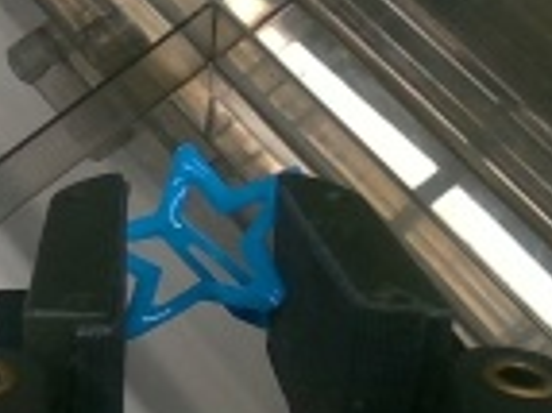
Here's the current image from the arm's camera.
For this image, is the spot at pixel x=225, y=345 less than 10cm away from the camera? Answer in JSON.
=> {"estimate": false}
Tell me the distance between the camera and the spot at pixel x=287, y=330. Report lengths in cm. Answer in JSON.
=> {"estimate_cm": 9.2}
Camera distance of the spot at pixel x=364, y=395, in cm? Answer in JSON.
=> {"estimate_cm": 7.8}
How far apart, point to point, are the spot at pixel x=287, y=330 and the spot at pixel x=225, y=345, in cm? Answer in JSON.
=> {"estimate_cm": 10.4}
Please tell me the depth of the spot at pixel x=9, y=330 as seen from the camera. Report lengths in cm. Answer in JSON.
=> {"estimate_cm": 7.9}
